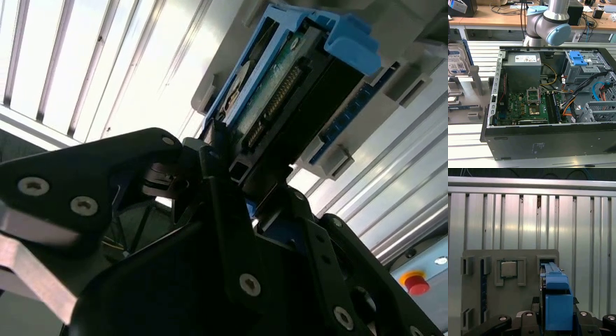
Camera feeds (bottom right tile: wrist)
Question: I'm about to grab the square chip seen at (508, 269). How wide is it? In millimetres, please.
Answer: 33

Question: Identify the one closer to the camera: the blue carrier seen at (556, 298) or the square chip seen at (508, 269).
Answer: blue carrier

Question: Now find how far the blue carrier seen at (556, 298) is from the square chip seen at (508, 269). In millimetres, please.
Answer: 221

